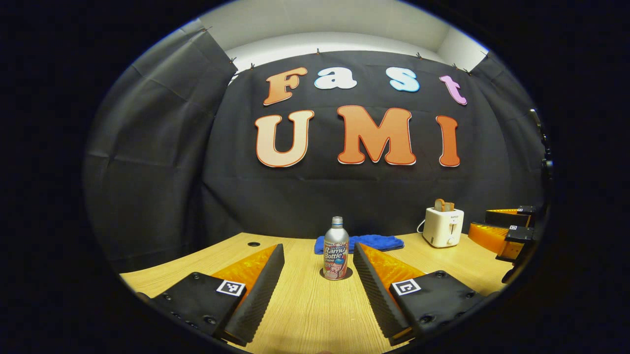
Camera-to-spot at pixel column 324, row 278 range?
=> ~33 cm.
The spot at pixel column 330, row 63: less than 60 cm from camera? Write 1 for yes and 0 for no.
=> 0
What distance is there between the spot at pixel column 324, row 278 and the spot at pixel column 247, row 91?
=> ~114 cm.
how far away is the spot at pixel column 313, row 70 from the camera in this shot
=> ~75 cm.
Hey, which is nearer the camera, the spot at pixel column 247, row 91 or the spot at pixel column 202, row 107?
=> The spot at pixel column 202, row 107.
